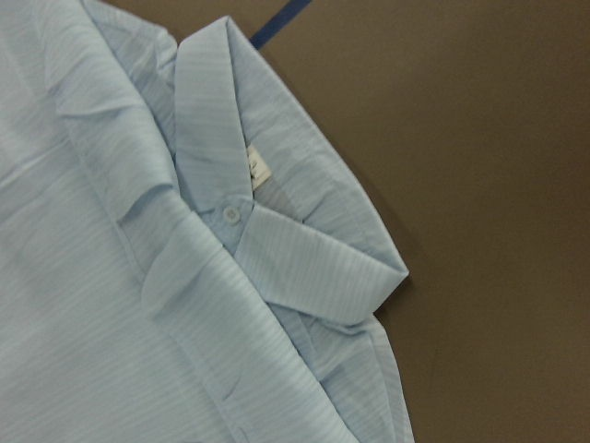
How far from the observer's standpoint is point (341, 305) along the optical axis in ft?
0.847

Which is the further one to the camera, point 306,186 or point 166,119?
point 166,119

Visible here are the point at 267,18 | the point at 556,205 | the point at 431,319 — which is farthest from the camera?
the point at 267,18

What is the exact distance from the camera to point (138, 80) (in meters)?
0.297

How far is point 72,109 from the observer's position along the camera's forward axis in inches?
11.38

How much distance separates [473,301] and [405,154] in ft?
0.309

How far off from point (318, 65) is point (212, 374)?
0.203m

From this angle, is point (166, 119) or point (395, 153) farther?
point (166, 119)

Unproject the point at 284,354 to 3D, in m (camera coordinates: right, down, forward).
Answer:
(-0.007, 0.079, 0.251)

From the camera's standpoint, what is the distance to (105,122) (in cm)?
28.1

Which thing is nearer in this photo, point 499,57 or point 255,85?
point 499,57

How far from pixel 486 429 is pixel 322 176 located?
0.583 ft

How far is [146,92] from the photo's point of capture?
29.7cm

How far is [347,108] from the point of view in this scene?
263mm

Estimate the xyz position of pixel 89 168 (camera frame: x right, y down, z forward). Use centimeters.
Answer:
(-14.0, -3.5, 28.9)

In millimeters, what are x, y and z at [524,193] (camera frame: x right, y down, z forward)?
(126, -15, 236)

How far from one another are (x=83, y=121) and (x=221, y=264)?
13.8 centimetres

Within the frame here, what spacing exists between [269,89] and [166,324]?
0.162 meters

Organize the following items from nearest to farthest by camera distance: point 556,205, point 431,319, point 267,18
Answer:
point 556,205 → point 431,319 → point 267,18

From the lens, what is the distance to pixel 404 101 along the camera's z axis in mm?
253

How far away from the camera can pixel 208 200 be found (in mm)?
285

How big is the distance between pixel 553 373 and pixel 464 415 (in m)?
0.056

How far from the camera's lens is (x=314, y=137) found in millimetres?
267
